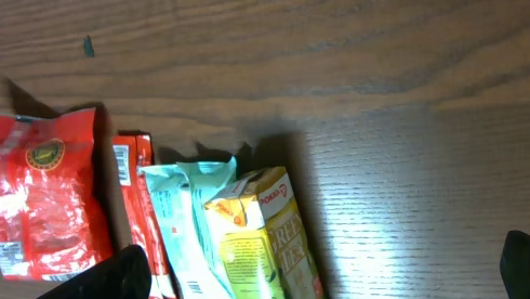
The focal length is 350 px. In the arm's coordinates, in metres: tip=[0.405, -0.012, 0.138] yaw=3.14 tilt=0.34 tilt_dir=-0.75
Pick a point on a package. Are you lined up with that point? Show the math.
Package: at (43, 218)
Where the gripper would land: (373, 151)
Error right in the image ≈ -0.257 m
Error up in the image ≈ -0.064 m
Image right, in the arm's axes = (cos(yaw), sin(yaw)) = (cos(3.14), sin(3.14)) = (-1.000, 0.002)
Image up, in the arm's axes = (-sin(yaw), cos(yaw)) = (-0.002, -1.000)
Move = error right * image right + error up * image up = -0.257 * (-1.000, 0.002) + (-0.064) * (-0.002, -1.000) = (0.257, 0.063) m
New position = tip + move = (0.405, -0.012) + (0.257, 0.063) = (0.662, 0.051) m
Length of the move = sqrt(0.257^2 + 0.063^2) = 0.265 m
Lined up (within 0.02 m)? 0.265 >= 0.02, so no
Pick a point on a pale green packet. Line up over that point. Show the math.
Pale green packet: at (179, 181)
Where the gripper would land: (373, 151)
Error right in the image ≈ -0.138 m
Error up in the image ≈ -0.027 m
Image right, in the arm's axes = (cos(yaw), sin(yaw)) = (cos(3.14), sin(3.14)) = (-1.000, 0.002)
Image up, in the arm's axes = (-sin(yaw), cos(yaw)) = (-0.002, -1.000)
Move = error right * image right + error up * image up = -0.138 * (-1.000, 0.002) + (-0.027) * (-0.002, -1.000) = (0.138, 0.027) m
New position = tip + move = (0.405, -0.012) + (0.138, 0.027) = (0.543, 0.015) m
Length of the move = sqrt(0.138^2 + 0.027^2) = 0.141 m
Already lined up (within 0.02 m)? 0.141 >= 0.02, so no
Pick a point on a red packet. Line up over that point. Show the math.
Red packet: at (132, 147)
Where the gripper would land: (373, 151)
Error right in the image ≈ -0.191 m
Error up in the image ≈ -0.008 m
Image right, in the arm's axes = (cos(yaw), sin(yaw)) = (cos(3.14), sin(3.14)) = (-1.000, 0.002)
Image up, in the arm's axes = (-sin(yaw), cos(yaw)) = (-0.002, -1.000)
Move = error right * image right + error up * image up = -0.191 * (-1.000, 0.002) + (-0.008) * (-0.002, -1.000) = (0.191, 0.008) m
New position = tip + move = (0.405, -0.012) + (0.191, 0.008) = (0.596, -0.004) m
Length of the move = sqrt(0.191^2 + 0.008^2) = 0.191 m
Already lined up (within 0.02 m)? 0.191 >= 0.02, so no
